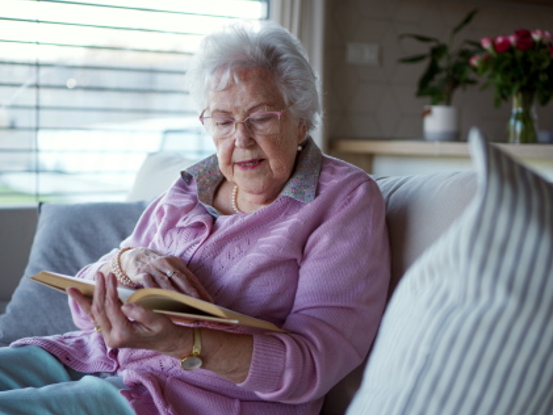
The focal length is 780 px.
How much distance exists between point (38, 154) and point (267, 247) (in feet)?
7.08

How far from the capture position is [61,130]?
134 inches

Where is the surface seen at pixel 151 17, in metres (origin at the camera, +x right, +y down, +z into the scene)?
(-0.56, -0.85, 3.52)

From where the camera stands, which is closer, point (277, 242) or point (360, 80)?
point (277, 242)

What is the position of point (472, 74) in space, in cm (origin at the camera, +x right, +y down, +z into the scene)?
(98, -67, 395)

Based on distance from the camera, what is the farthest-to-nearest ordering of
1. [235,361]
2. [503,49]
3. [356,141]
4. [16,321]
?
[356,141]
[503,49]
[16,321]
[235,361]

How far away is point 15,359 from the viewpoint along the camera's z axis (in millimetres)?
1600

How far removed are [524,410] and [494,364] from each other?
0.18 ft

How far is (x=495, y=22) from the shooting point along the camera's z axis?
4.04 m

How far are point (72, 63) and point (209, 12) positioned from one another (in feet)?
2.23

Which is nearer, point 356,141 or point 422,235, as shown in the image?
point 422,235

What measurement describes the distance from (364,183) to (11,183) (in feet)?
7.22

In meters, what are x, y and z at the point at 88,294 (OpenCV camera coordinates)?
(-0.31, 0.14, 1.30)

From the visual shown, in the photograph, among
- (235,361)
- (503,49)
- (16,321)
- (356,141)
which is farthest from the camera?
(356,141)

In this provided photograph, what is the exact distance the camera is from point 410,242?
1.49 m

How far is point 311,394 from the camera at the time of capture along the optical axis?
4.40 feet

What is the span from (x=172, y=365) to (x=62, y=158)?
215 centimetres

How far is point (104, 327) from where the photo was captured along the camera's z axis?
47.9 inches

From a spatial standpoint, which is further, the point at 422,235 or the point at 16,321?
the point at 16,321

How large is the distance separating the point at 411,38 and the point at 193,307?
295 centimetres

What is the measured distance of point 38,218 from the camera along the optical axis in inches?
95.6

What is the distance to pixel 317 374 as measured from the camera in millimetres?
1322

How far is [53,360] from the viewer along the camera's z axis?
1.63 meters
